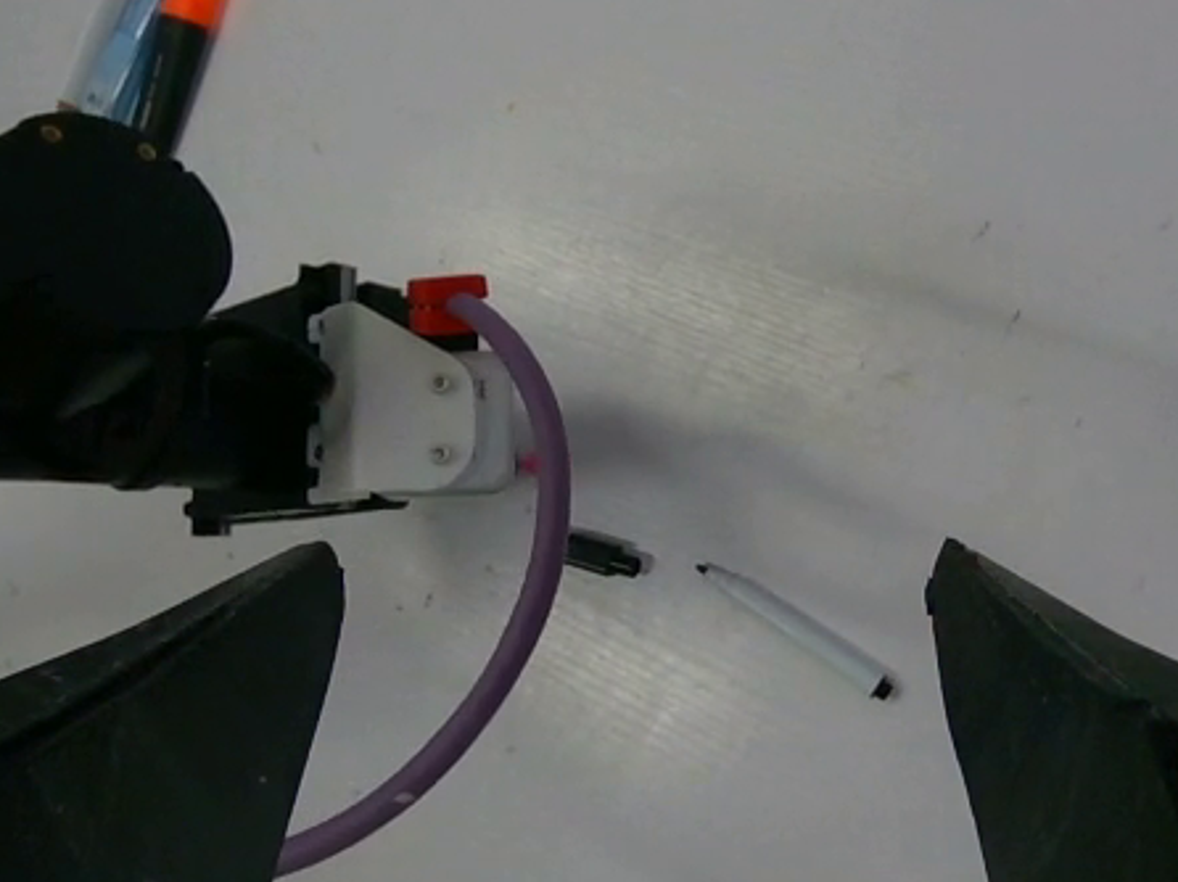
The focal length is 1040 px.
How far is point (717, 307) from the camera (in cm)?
42.3
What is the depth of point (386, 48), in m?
0.49
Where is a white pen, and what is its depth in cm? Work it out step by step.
Pixel: (801, 629)
Opposite edges: (707, 562), (893, 692)
Apparent size = √((893 - 707)² + (692 - 562)²) = 227 px
Real size ≈ 8.6 cm
Distance = focal length × real size / apparent size = 1040 × 8.6 / 227 = 39.4 cm
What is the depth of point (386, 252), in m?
0.48
